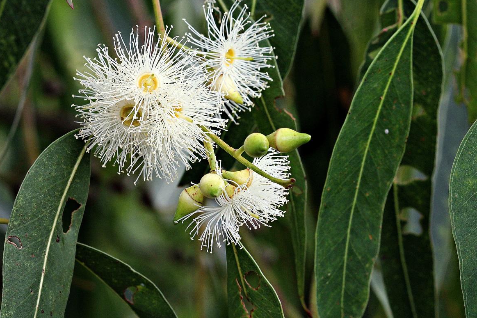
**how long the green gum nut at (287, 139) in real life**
Maybe 0.014 metres.

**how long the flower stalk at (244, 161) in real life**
Maybe 0.035 metres.

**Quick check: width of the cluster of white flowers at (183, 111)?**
Something like 0.073 metres.

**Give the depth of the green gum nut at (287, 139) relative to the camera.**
The camera is 0.265 metres from the green gum nut at (287, 139).

